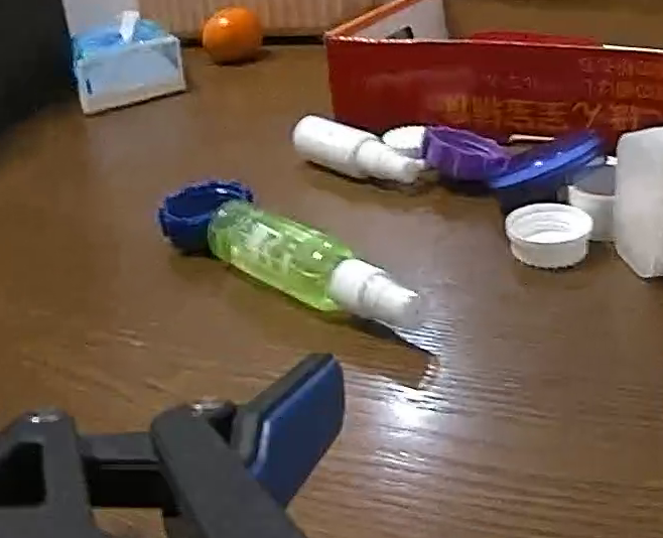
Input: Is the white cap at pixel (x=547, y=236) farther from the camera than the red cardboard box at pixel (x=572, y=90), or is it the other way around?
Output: the red cardboard box
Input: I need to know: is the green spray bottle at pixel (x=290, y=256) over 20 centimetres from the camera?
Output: yes
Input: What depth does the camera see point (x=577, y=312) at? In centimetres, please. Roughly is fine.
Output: 31 centimetres
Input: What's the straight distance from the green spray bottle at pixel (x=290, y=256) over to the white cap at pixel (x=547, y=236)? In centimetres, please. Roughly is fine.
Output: 12 centimetres
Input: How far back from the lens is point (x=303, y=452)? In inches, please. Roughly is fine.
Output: 5 inches
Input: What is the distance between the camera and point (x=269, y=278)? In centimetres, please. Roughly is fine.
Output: 35 centimetres
